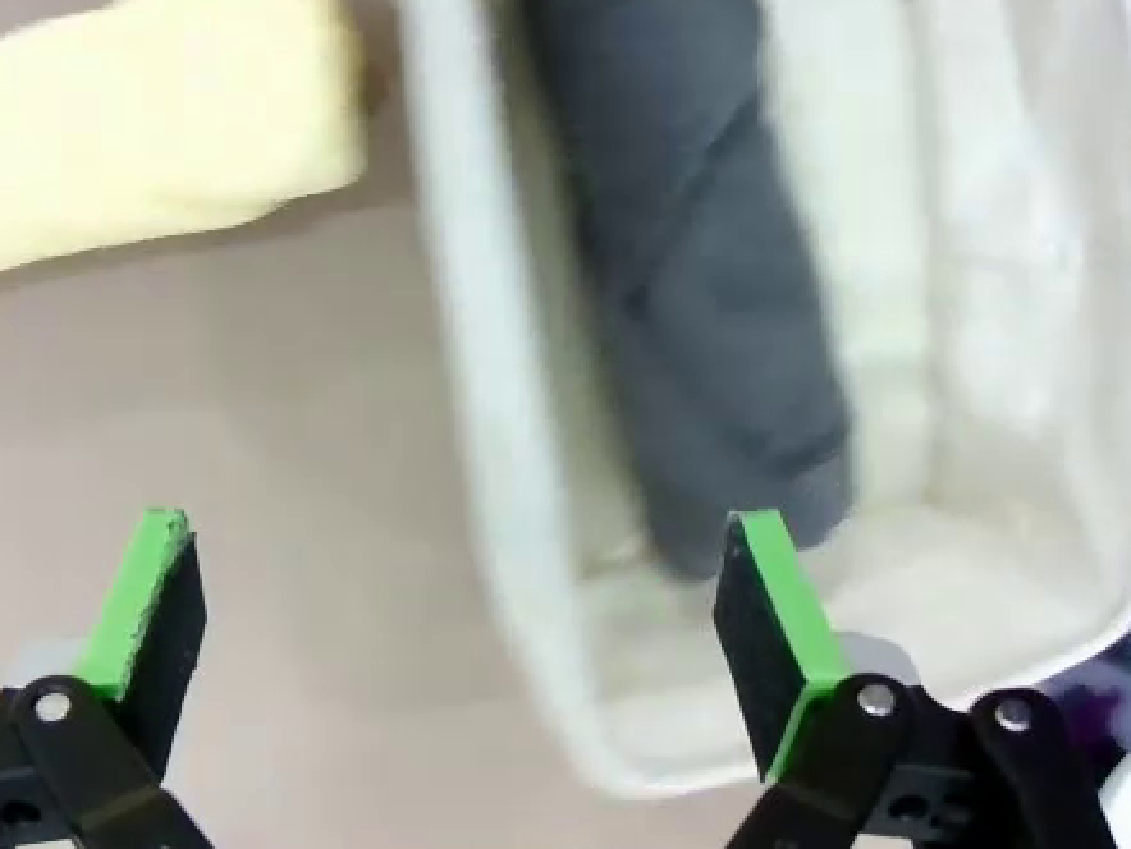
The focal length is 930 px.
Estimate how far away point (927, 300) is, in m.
0.365
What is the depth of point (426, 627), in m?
0.362
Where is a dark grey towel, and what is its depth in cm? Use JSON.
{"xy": [643, 8], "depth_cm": 26.3}
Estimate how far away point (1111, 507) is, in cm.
28.3
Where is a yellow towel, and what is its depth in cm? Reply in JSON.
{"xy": [190, 106], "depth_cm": 25.5}
